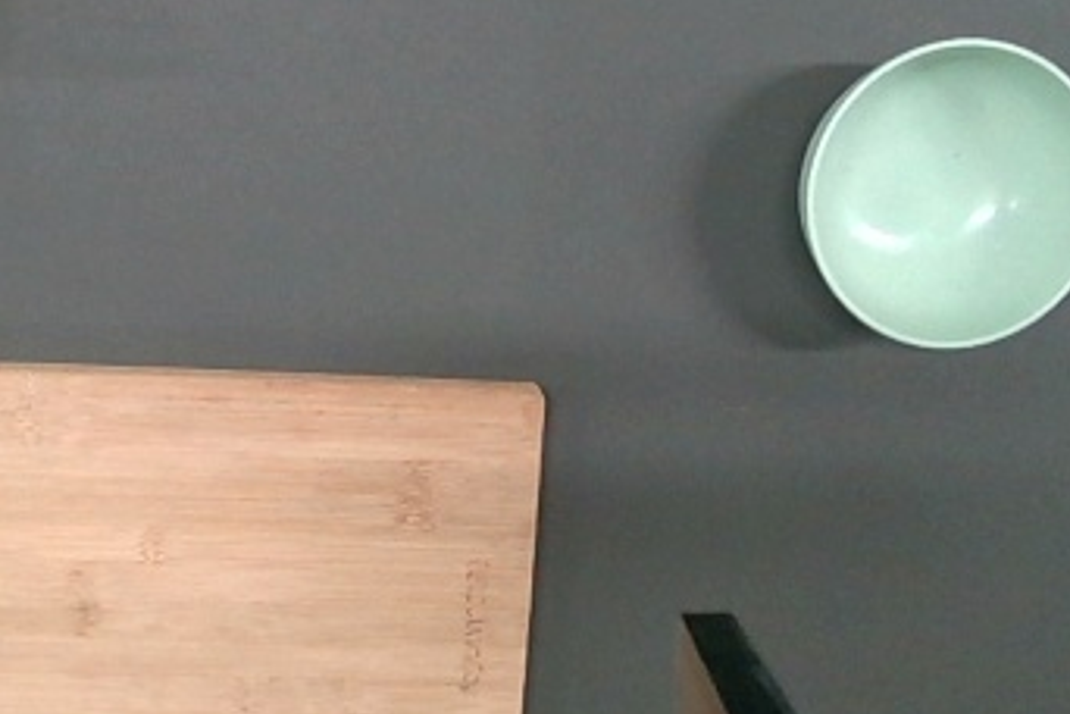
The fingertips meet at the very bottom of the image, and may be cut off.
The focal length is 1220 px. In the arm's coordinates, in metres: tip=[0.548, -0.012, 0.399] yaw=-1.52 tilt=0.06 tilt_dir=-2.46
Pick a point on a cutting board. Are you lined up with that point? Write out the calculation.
Cutting board: pixel (239, 596)
Spot straight below the gripper: (352, 252)
Offset right in the image ≈ -0.057 m
Offset up in the image ≈ -0.163 m
Image right, in the arm's axes = (cos(yaw), sin(yaw)) = (cos(-1.52), sin(-1.52)) = (0.051, -0.999)
Image up, in the arm's axes = (-sin(yaw), cos(yaw)) = (0.999, 0.051)
Move = offset right · image right + offset up · image up = -0.057 · (0.051, -0.999) + (-0.163) · (0.999, 0.051) = (-0.166, 0.049) m
Goal = tip + move = (0.548, -0.012) + (-0.166, 0.049) = (0.382, 0.037) m
Distance to move = √((-0.166)² + 0.049²) = 0.173 m
Lined up (within 0.02 m)? 0.173 ≥ 0.02, so no
